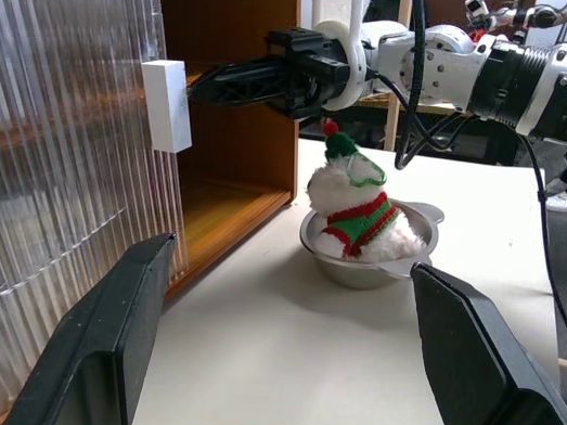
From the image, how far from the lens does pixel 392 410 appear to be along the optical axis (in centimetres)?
26.4

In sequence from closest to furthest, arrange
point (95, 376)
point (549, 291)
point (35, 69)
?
point (95, 376)
point (35, 69)
point (549, 291)

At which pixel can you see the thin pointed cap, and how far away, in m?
[345,146], 0.380 m

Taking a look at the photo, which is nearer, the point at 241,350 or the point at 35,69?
the point at 35,69

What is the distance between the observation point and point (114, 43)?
0.252 meters

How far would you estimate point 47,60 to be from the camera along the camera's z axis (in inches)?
8.58

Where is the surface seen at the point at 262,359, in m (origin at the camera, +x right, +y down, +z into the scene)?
(-0.015, 0.106, 0.303)

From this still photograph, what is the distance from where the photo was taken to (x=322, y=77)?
0.316 metres

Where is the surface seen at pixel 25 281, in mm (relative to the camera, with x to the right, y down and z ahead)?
(-143, 38, 230)

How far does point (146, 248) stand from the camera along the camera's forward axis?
93 millimetres

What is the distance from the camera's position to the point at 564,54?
308 millimetres

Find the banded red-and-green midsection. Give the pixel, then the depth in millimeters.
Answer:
(361, 217), 380 millimeters

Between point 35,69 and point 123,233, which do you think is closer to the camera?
point 35,69

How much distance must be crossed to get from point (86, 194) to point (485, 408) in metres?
0.243

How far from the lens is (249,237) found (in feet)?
1.496

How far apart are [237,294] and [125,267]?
293mm

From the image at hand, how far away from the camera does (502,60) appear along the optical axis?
321 millimetres

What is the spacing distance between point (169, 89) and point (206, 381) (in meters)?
0.194

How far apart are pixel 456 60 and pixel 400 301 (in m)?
0.197
